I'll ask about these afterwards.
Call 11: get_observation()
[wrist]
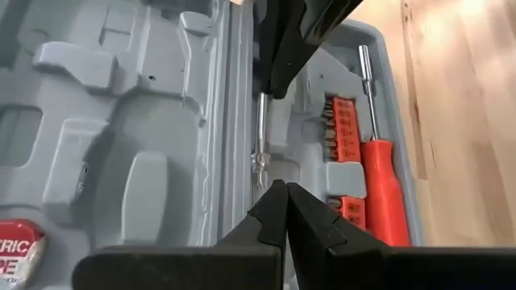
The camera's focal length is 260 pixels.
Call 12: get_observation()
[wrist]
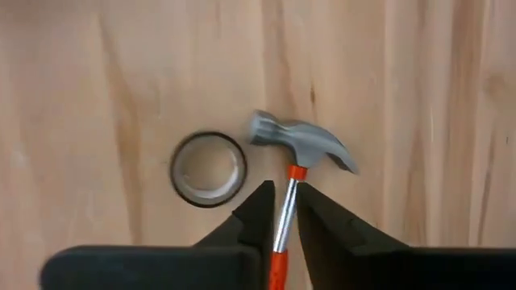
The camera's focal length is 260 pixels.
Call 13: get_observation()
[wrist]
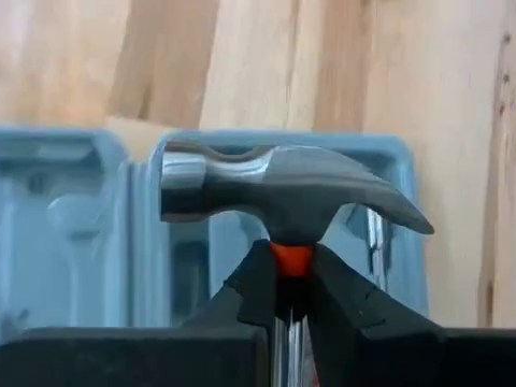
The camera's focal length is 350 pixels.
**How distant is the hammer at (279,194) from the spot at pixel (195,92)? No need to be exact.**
approximately 12 cm

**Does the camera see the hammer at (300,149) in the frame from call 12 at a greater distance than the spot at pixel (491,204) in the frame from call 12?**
nope

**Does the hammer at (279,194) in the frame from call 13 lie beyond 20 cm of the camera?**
nope

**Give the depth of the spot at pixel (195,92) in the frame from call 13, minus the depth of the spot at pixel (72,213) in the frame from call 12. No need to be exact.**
4 cm

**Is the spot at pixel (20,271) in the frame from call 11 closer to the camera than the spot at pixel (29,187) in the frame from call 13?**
yep

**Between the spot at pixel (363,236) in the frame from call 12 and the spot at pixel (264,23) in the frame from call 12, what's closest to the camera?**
the spot at pixel (363,236) in the frame from call 12

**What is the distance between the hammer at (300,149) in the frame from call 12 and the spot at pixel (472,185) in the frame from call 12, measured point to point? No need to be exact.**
approximately 17 cm

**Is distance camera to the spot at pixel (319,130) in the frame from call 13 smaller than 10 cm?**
nope

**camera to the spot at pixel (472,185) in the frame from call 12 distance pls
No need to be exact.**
approximately 22 cm

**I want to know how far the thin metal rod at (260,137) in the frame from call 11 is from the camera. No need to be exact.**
approximately 15 cm

